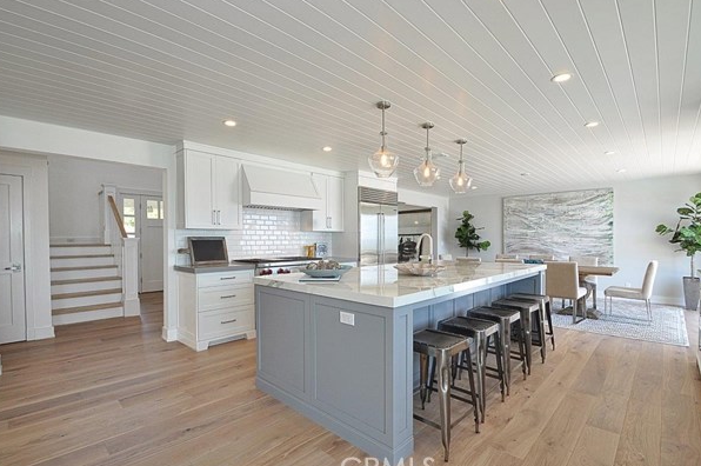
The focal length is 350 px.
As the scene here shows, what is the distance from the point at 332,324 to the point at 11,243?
423cm

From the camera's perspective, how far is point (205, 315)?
3842mm

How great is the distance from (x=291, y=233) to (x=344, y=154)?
1565mm

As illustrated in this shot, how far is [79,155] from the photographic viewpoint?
3480 mm

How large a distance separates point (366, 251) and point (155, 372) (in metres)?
3.50

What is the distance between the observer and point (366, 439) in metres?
2.01

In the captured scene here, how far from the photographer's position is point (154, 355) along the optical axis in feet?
11.8

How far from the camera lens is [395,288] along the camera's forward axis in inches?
82.5

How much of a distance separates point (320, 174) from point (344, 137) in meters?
1.72

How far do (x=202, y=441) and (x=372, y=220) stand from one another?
433 centimetres

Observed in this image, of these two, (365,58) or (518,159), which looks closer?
(365,58)

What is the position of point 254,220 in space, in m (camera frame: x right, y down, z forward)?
(-1.38, -0.18, 4.94)

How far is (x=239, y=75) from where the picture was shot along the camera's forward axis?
2389 millimetres

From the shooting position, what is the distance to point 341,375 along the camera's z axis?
2.16 meters

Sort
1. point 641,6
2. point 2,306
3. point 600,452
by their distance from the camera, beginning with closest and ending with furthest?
point 641,6 → point 600,452 → point 2,306

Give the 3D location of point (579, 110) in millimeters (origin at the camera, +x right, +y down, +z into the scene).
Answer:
(1969, -1060, 3066)

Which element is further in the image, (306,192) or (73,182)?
(73,182)

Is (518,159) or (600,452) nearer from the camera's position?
(600,452)

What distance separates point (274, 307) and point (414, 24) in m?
2.05

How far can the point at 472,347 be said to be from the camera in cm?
231

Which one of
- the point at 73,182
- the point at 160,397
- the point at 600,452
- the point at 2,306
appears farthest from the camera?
the point at 73,182

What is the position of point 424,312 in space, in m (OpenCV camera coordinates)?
(0.58, 0.63, 2.77)

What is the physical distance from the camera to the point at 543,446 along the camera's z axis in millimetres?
2081
